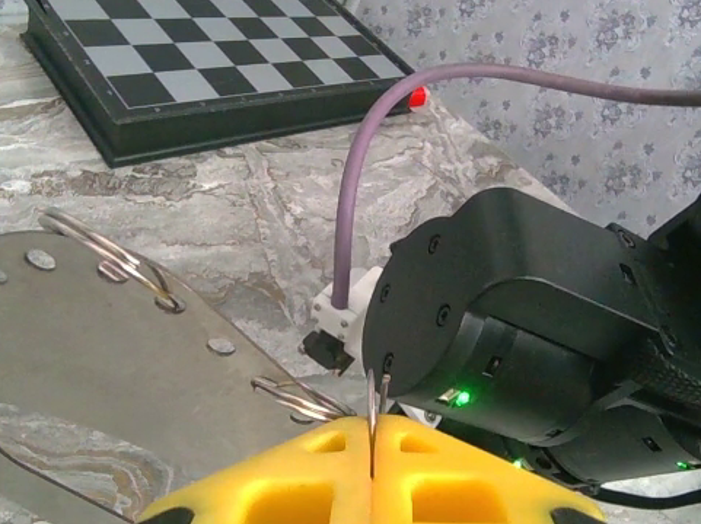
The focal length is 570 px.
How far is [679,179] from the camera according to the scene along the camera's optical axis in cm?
64.1

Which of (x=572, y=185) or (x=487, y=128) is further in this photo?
(x=487, y=128)

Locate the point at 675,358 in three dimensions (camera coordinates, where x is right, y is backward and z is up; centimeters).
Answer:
(8.5, -14.8, -2.5)

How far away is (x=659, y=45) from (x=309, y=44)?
0.38 meters

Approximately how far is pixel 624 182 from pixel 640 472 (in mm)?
569

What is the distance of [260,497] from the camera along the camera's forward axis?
7.2cm

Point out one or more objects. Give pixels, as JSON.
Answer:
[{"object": "flat grey plate", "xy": [77, 323]}]

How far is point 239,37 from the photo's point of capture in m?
0.55

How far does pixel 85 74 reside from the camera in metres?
0.43

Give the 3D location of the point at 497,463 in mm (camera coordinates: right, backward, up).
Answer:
(19, -74, -26)

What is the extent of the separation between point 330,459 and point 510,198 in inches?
4.09

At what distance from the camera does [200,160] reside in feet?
1.56

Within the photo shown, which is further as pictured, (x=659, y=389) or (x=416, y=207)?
(x=416, y=207)

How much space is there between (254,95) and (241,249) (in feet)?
0.49

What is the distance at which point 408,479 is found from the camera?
7.1 centimetres

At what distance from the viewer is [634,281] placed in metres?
0.16

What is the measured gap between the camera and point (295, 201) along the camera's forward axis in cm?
48.5

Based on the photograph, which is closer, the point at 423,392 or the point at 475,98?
the point at 423,392
